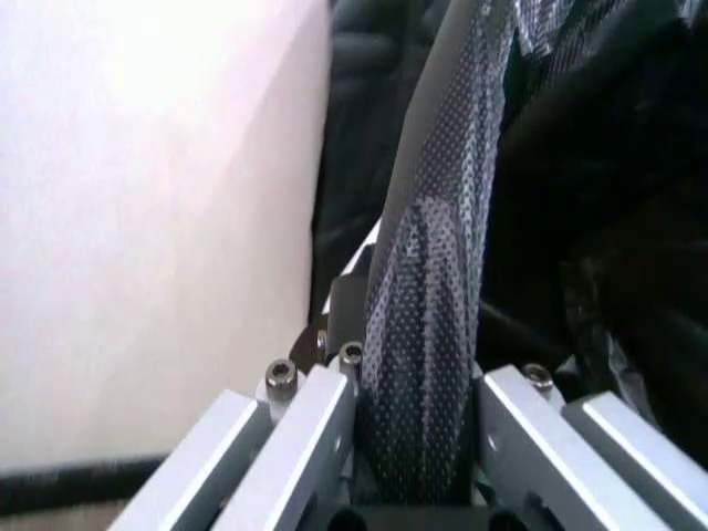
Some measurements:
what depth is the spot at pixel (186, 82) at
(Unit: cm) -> about 30.8cm
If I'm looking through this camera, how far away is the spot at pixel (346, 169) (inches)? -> about 11.9in
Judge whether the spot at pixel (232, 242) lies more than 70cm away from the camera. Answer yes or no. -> no
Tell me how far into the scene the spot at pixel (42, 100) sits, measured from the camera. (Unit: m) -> about 0.289m
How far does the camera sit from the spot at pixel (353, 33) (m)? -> about 0.266m
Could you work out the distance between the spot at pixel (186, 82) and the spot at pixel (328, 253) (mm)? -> about 167mm
